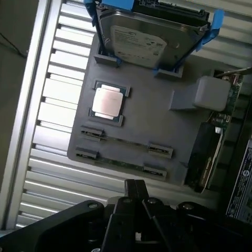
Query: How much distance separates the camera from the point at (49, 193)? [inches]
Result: Along the camera's viewing axis, the point at (49, 193) is 13.8 inches out.
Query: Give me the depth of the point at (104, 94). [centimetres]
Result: The range from the camera to the point at (104, 94) is 31.3 centimetres.
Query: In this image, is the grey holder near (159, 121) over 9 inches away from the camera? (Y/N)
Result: Y
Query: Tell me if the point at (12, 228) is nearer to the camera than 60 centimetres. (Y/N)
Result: Y
